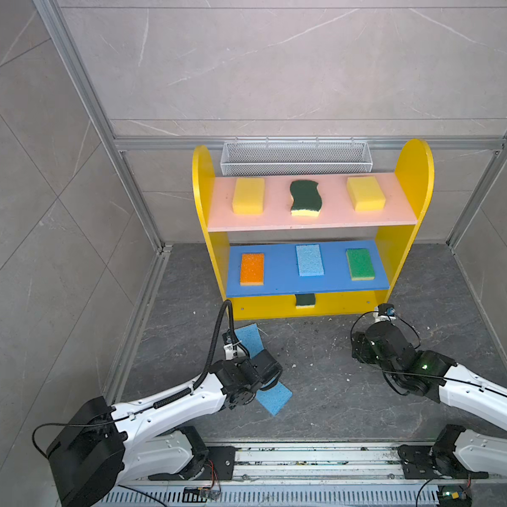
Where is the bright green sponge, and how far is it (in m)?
(361, 266), 0.944 m
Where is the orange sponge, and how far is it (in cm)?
(252, 265), 94.7 cm
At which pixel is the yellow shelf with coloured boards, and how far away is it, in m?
(307, 244), 1.007 m
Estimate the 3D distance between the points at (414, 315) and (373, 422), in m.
0.382
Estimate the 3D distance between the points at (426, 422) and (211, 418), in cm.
57.0
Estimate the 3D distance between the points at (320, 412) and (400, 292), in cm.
50.2
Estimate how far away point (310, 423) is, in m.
0.813
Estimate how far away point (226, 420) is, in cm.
82.0
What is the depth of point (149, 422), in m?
0.456
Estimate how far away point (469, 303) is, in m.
1.064
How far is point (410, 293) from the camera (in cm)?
108.5
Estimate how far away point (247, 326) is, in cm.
97.4
